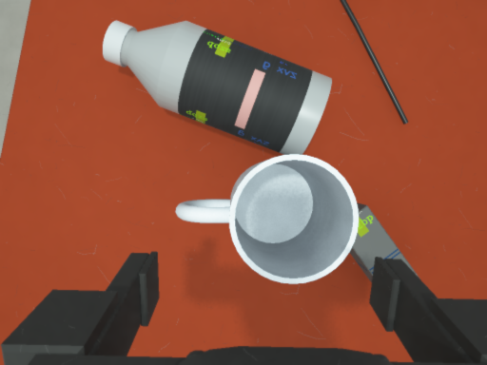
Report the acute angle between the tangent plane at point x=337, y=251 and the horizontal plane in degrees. 89
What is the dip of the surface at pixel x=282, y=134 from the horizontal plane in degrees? 44
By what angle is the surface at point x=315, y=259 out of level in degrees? 90
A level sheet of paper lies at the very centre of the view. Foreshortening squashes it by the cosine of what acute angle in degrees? 2
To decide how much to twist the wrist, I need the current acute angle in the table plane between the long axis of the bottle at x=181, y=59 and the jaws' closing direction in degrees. 19
